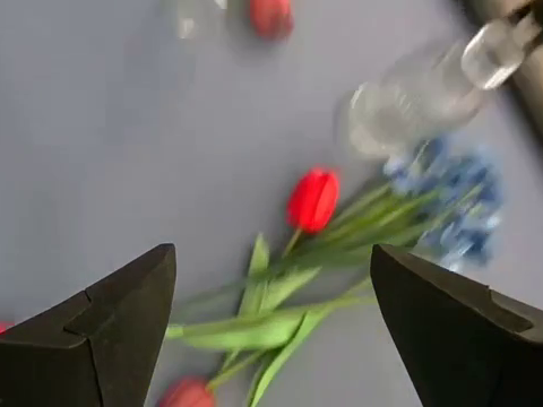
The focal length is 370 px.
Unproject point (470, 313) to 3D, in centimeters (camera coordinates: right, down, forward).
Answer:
(3.6, 2.0, 7.0)

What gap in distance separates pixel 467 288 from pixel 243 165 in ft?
0.75

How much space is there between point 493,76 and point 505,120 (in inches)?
7.11

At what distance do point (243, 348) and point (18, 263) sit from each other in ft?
0.57

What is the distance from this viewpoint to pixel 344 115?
315mm

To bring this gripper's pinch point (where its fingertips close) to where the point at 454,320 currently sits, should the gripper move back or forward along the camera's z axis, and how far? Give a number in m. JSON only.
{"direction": "back", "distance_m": 0.035}

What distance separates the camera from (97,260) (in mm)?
261

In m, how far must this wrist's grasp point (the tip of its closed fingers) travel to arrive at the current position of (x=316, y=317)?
0.20

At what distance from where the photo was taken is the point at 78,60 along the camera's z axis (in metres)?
0.27

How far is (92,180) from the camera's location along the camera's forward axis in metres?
0.27

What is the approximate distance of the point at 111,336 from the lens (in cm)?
6.3

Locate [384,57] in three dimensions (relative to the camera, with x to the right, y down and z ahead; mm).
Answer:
(100, -131, 332)

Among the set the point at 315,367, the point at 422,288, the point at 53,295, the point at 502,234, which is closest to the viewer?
the point at 422,288

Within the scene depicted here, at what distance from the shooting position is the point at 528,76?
1.148ft

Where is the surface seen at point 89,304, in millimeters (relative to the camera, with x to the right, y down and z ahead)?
(-34, 19, 66)

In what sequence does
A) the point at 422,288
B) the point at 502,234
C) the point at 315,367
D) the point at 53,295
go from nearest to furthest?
the point at 422,288, the point at 53,295, the point at 315,367, the point at 502,234

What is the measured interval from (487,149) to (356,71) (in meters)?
0.14

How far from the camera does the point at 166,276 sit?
93 mm

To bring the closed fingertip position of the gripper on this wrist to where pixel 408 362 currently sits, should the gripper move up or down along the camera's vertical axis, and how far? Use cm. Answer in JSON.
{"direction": "down", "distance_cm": 2.1}

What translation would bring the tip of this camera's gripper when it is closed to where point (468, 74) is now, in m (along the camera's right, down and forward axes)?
(0.107, -0.090, 0.101)

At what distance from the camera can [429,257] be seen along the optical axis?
299mm

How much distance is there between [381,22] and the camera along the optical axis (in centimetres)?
33.4

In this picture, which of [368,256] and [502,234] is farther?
[502,234]

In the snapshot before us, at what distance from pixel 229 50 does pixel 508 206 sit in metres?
0.29

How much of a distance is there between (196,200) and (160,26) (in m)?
0.14

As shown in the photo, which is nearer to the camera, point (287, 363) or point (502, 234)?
point (287, 363)

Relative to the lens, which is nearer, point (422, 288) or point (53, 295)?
point (422, 288)
